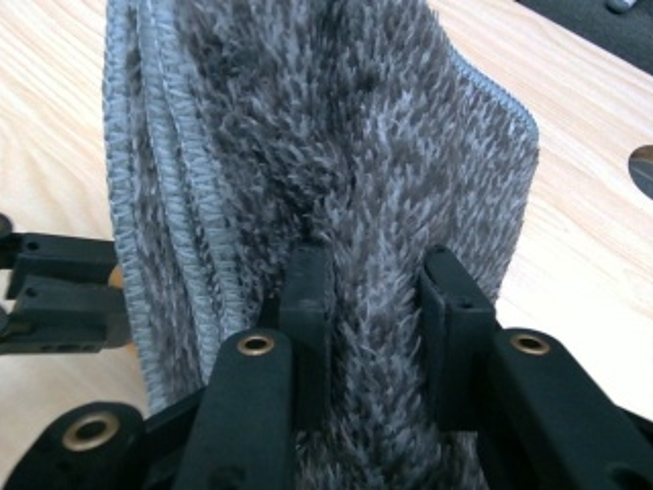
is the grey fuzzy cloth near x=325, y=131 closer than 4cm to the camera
No
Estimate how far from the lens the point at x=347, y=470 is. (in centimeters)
8cm
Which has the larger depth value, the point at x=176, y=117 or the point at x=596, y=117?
The point at x=596, y=117
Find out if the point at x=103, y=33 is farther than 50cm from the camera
No
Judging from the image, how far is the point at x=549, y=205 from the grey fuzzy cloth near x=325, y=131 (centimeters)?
24cm
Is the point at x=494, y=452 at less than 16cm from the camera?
Yes
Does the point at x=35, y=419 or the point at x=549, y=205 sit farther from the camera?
The point at x=549, y=205
